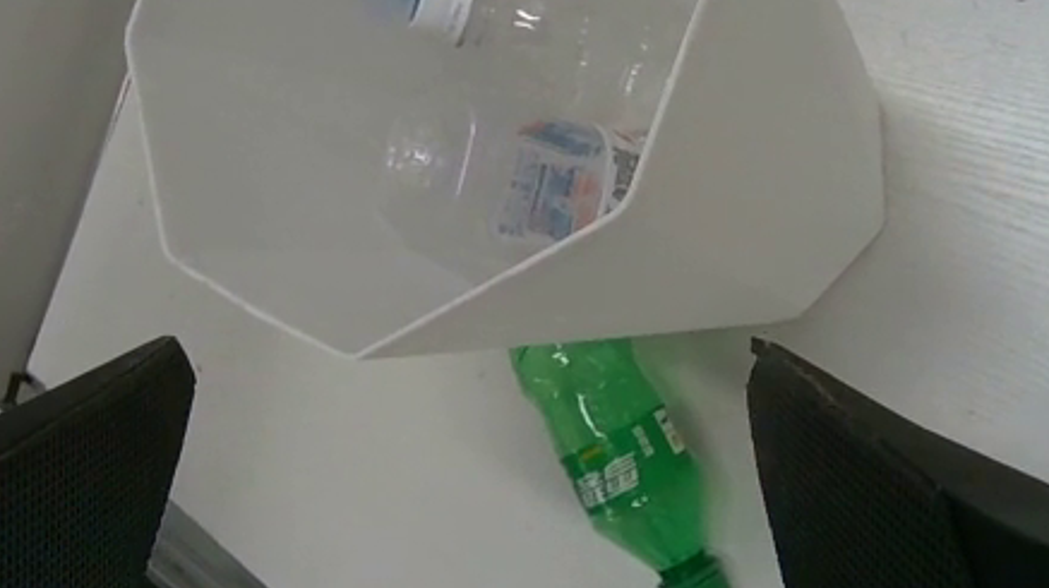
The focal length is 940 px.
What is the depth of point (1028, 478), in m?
0.090
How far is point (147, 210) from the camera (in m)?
0.771
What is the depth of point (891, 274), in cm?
44.5
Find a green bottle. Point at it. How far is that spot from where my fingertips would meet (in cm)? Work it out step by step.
Where the fingertips would meet: at (467, 357), depth ≈ 14.9 cm
Green bottle: at (637, 478), depth ≈ 44.4 cm
Forward = object depth - fingertip depth = 44.4 - 14.9 = 29.5 cm
Right of the fingertips ≈ 6.8 cm
Down from the fingertips ≈ 9.0 cm
Total distance = sqrt(forward^2 + right^2 + down^2) = sqrt(29.5^2 + 6.8^2 + 9.0^2) = 31.6 cm
